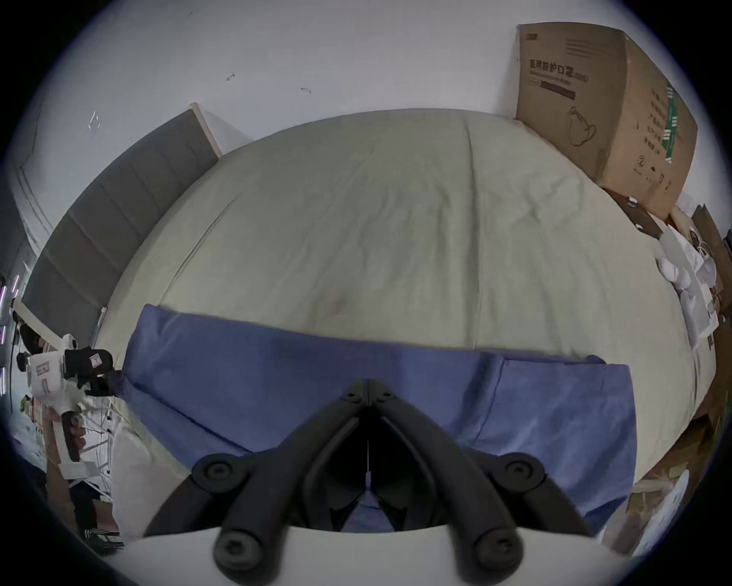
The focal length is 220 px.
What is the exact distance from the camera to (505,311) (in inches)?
7.04

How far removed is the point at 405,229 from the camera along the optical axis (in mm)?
256

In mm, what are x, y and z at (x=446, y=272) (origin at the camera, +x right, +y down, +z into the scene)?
(83, -22, 213)

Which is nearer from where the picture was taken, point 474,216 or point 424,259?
point 424,259

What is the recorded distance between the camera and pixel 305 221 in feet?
0.99

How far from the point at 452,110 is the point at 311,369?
1.02m

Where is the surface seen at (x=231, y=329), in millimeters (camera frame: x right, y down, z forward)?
(-154, 42, 217)

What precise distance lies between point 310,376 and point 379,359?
6.1cm

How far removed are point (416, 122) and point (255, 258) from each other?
63.1 centimetres

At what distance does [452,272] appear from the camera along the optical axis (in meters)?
0.21

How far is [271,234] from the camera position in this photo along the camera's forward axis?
300 mm

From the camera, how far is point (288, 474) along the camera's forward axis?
0.04 meters

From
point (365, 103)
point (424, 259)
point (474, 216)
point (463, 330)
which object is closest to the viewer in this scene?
point (463, 330)

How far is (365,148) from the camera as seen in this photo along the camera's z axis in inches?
16.86

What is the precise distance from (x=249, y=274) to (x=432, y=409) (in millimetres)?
263

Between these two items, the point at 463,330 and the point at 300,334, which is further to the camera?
the point at 300,334

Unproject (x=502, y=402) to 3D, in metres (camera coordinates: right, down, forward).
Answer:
(0.108, 0.087, 0.136)

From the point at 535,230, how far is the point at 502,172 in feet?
0.55

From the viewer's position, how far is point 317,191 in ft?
1.13

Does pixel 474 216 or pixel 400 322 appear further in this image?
pixel 474 216

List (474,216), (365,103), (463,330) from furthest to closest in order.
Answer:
(365,103) → (474,216) → (463,330)

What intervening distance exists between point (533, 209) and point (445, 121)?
49.3 centimetres
